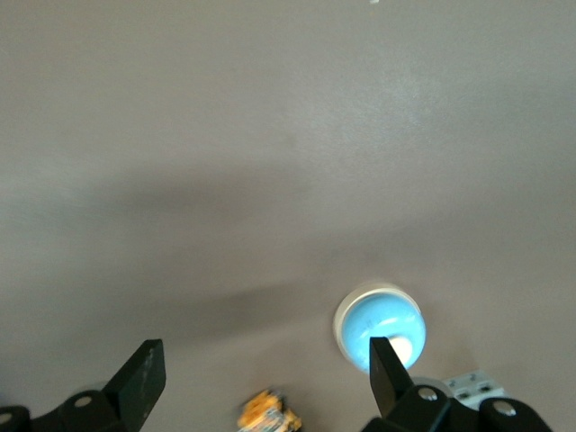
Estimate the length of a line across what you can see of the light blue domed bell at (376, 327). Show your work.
Real size ~ 6.4 cm
Opposite edges: (334, 332), (423, 322)
Size in the image = sqrt((423 - 334)**2 + (332 - 322)**2) = 90 px
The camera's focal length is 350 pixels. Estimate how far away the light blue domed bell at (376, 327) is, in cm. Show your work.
Depth = focal length * real size / size in the image = 350 * 6.4 / 90 = 24.9 cm
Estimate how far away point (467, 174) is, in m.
0.253
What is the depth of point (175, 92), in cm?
23.0
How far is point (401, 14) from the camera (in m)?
0.231
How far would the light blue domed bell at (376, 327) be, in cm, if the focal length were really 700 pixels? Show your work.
Depth = focal length * real size / size in the image = 700 * 6.4 / 90 = 49.8 cm
